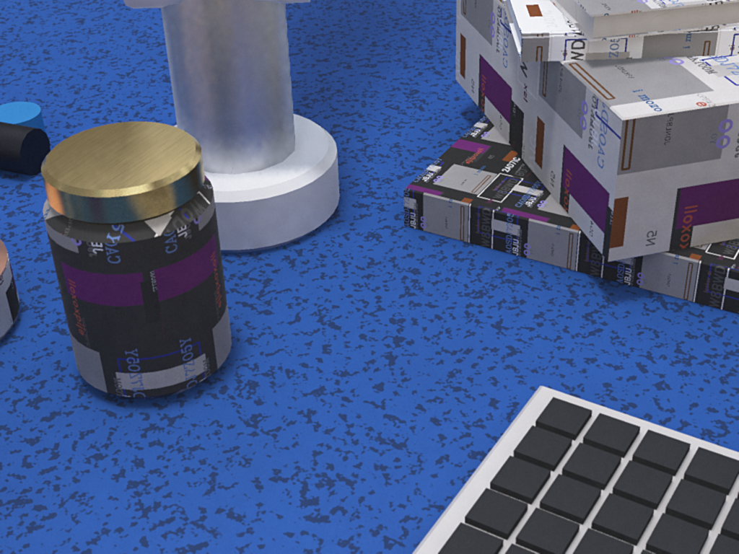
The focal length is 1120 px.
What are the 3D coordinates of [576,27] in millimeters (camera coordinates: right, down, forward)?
(94, -114, 511)

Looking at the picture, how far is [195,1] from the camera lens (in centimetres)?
50.8

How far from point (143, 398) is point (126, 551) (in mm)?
83

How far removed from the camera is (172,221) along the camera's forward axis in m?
0.424

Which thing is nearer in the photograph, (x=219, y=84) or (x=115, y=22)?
(x=219, y=84)

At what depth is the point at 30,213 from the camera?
1.963ft

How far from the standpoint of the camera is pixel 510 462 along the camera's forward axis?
40.3cm

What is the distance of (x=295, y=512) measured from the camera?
40.9cm

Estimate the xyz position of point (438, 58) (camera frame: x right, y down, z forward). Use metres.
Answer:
(0.047, -0.148, 0.759)

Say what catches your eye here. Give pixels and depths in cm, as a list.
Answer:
- jar (137, 257): 42.1 cm

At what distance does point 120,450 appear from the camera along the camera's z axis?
0.440 meters

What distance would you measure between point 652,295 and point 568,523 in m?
0.171

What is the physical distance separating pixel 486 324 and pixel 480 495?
12.6cm

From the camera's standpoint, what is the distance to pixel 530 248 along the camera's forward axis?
1.777 feet

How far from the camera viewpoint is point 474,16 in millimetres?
619

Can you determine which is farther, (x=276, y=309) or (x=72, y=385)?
(x=276, y=309)

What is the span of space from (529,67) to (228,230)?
0.168 m
